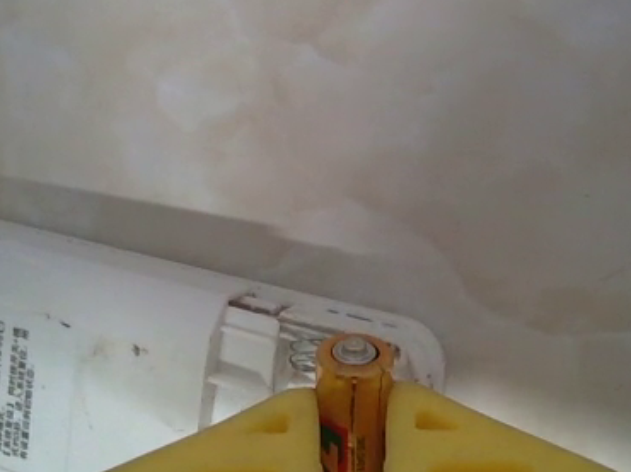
Prompt: After turning this image 90 degrees to the right, is the remote at 55,368 in the bottom or top half?
Response: Top

Prompt: Would the battery at 352,360 have to move leftward in the image to sit directly above or below the remote at 55,368?
Response: Yes

